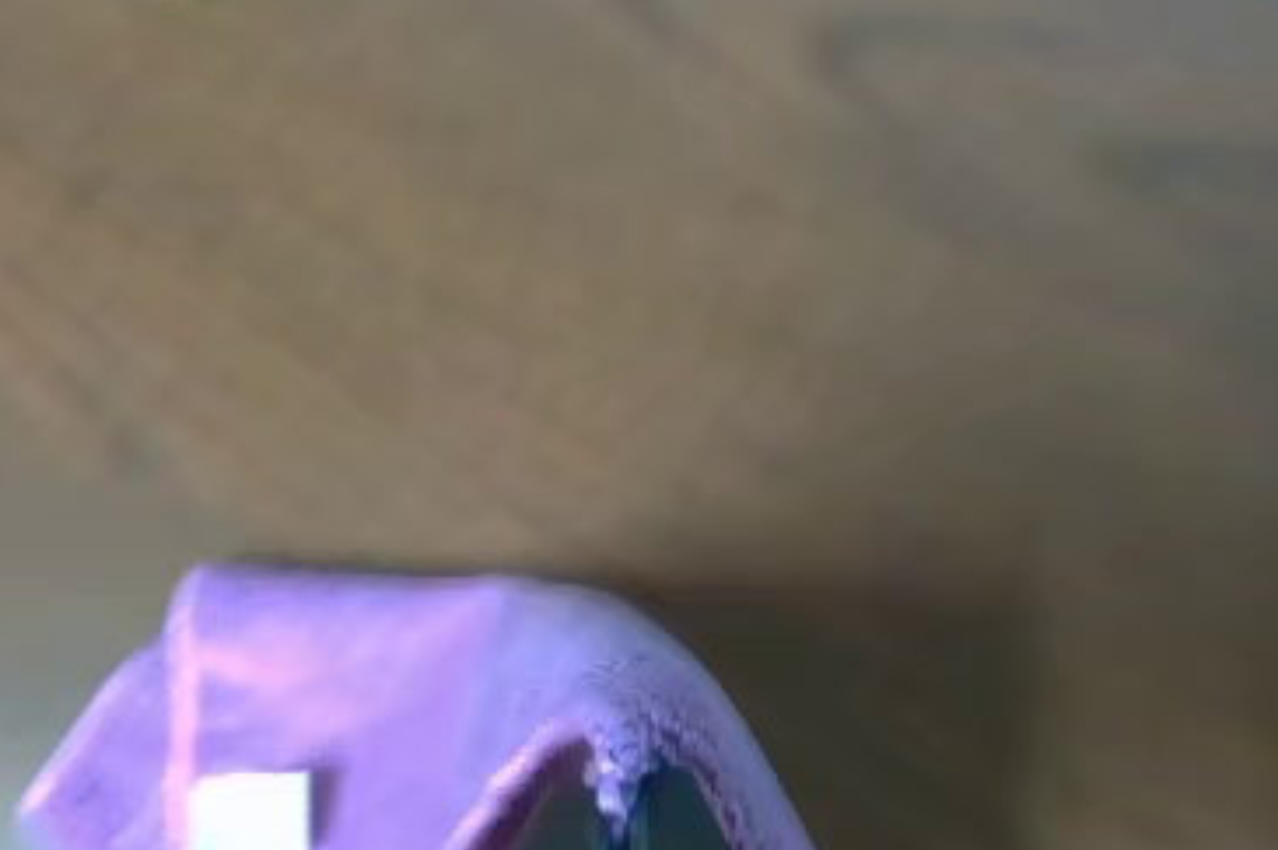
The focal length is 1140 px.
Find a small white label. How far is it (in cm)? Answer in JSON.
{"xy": [246, 813], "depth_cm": 29.5}
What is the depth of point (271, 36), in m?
0.408
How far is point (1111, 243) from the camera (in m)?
0.368
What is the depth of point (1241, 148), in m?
0.379
